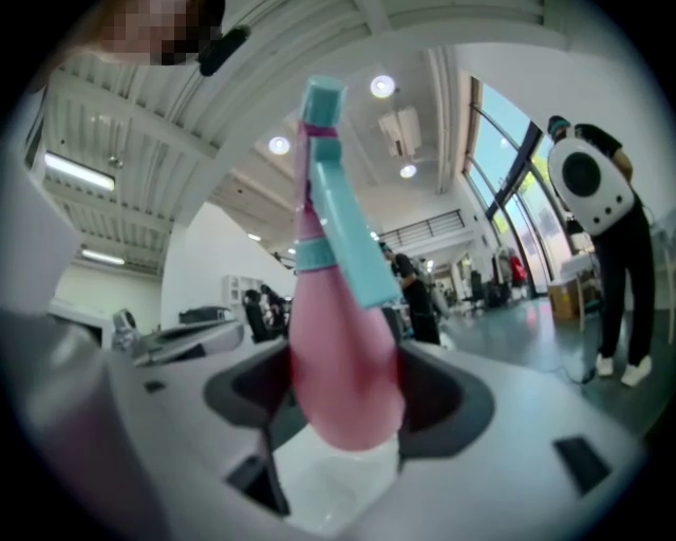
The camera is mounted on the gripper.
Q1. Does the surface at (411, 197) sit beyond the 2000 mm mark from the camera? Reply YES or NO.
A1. YES

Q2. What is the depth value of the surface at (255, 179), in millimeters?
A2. I'd estimate 5075 mm.

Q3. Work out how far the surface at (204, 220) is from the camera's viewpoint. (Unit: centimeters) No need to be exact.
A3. Roughly 293 cm.

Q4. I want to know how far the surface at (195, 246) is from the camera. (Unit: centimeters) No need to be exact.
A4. Roughly 262 cm.

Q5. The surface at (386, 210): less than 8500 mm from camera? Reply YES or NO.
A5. YES

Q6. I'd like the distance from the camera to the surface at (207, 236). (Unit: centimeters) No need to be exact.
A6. Roughly 294 cm.

